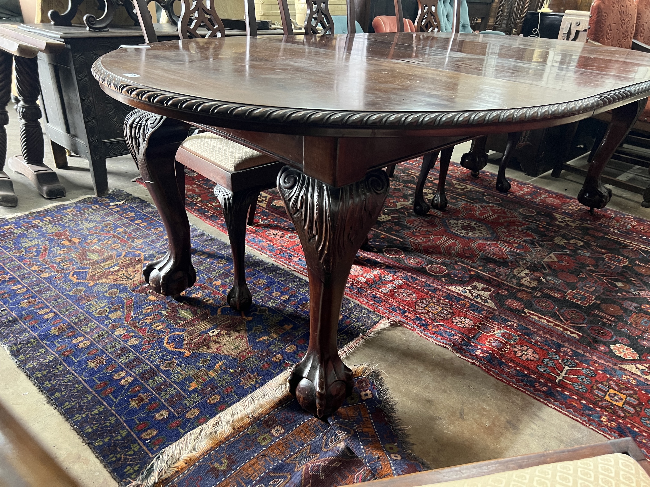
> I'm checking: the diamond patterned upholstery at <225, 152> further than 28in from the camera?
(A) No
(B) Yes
B
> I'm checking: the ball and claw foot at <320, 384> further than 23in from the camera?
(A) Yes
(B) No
A
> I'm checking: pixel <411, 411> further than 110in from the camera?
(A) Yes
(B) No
B
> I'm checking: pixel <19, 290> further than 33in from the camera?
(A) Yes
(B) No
A
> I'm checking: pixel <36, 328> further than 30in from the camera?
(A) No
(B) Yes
B
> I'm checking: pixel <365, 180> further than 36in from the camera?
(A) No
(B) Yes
B
